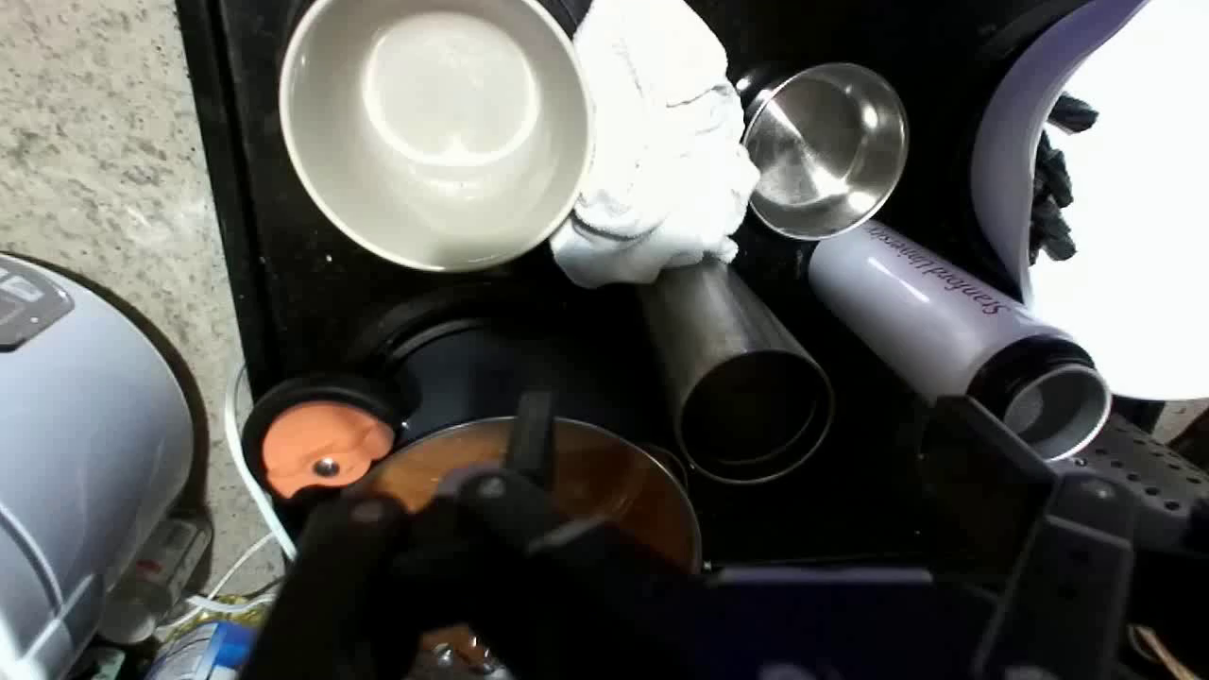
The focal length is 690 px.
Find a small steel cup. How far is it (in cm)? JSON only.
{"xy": [832, 122], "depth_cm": 47.3}
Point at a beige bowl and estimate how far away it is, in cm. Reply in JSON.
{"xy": [453, 94], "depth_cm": 41.2}
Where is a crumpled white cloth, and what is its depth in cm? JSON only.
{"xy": [655, 142], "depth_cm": 42.8}
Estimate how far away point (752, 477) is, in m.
0.36
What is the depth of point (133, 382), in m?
0.47
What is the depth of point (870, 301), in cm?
43.5
